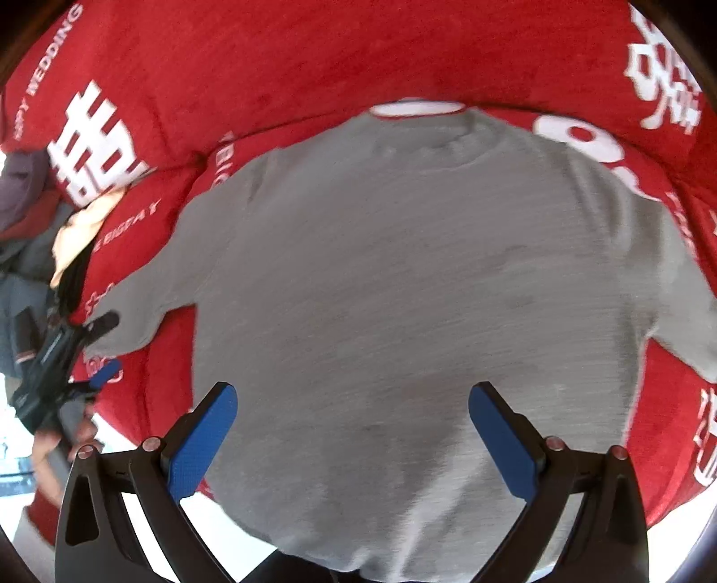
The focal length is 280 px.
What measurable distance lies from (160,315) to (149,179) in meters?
0.31

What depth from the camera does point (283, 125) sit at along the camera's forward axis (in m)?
0.29

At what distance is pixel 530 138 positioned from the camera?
0.634 ft

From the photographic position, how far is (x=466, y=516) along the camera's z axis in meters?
0.15

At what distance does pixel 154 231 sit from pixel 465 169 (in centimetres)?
45.0

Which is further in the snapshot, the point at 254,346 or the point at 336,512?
the point at 254,346

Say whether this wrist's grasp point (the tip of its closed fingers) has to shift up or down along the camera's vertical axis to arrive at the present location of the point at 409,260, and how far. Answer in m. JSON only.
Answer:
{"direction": "up", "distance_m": 0.071}

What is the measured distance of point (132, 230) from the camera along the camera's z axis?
1.212ft

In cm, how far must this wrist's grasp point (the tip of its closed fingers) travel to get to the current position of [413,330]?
7.7

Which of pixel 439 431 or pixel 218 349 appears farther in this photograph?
pixel 218 349

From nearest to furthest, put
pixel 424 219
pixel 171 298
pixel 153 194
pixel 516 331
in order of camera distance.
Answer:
pixel 516 331 → pixel 424 219 → pixel 171 298 → pixel 153 194

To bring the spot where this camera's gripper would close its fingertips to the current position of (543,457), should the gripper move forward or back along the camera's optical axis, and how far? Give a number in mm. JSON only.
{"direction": "back", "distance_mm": 73}

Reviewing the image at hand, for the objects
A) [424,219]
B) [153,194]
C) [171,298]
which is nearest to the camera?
[424,219]

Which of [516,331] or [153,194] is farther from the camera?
[153,194]

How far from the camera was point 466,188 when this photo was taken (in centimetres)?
20.3

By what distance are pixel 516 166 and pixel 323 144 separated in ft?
0.64

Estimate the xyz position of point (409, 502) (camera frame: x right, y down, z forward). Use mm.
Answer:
(41, 144, 161)

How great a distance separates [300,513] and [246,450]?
75mm

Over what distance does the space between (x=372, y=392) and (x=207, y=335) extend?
0.17 m

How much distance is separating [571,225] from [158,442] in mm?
290

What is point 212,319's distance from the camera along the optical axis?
0.24 meters

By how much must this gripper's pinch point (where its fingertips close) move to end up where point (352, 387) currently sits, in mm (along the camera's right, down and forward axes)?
(-1, 23, 65)

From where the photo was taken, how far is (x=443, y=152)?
21.8 cm

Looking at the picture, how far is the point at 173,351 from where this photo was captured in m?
0.28

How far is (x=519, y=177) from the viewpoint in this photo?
0.629 feet

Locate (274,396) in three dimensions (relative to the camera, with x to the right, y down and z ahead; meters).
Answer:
(-0.065, 0.075, 0.213)

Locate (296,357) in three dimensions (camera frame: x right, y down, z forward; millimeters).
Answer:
(-44, 41, 214)
